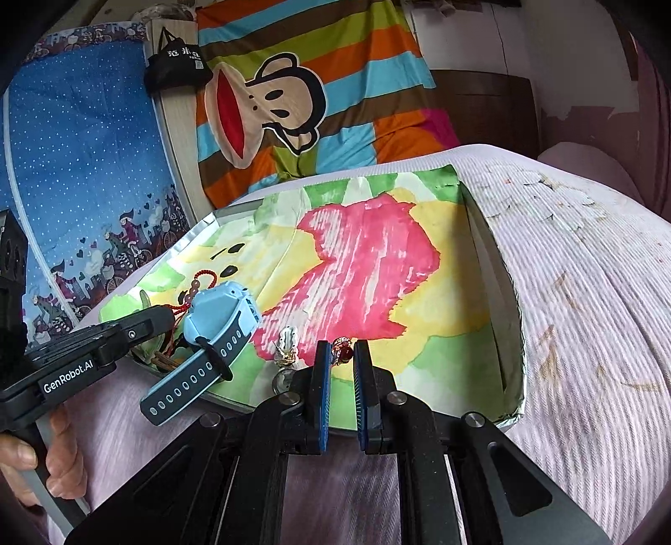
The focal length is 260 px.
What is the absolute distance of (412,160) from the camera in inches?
14.31

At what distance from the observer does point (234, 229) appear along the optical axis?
0.335 meters

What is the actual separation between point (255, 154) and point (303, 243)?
105.8 centimetres

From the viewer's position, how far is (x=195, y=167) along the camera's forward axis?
45.03 inches

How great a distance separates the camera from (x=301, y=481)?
0.091m

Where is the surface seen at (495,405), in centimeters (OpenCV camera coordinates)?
(7.6, 5.9, 9.6)

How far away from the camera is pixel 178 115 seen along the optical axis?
37.05 inches

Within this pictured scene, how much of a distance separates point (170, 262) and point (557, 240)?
42.1 centimetres

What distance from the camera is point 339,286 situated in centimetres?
20.3

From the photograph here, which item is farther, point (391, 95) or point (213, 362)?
point (391, 95)

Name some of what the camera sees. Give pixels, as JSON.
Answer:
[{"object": "small red-stone ring", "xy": [342, 349]}]

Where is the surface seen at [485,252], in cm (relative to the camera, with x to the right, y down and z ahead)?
(10.8, -2.2, 16.4)

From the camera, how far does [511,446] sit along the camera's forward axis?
0.050 metres

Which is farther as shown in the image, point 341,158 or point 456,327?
point 341,158

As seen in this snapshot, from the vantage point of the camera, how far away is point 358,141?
3.395 feet

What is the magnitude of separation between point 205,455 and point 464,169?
0.351 metres

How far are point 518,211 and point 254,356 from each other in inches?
10.47

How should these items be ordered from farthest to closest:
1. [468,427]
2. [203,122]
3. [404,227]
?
[203,122], [404,227], [468,427]
